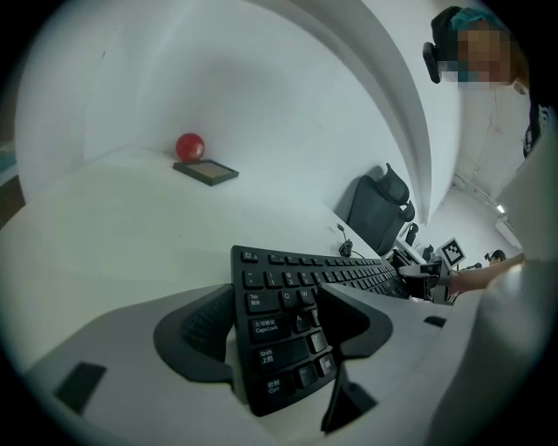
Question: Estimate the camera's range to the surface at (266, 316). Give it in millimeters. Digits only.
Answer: 86

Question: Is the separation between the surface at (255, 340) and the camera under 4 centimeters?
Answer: No

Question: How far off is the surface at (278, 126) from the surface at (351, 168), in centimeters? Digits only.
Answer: 47.5

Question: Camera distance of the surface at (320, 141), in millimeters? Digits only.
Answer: 510

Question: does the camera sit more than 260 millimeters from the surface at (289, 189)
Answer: Yes

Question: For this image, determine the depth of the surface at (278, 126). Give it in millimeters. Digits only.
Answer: 423

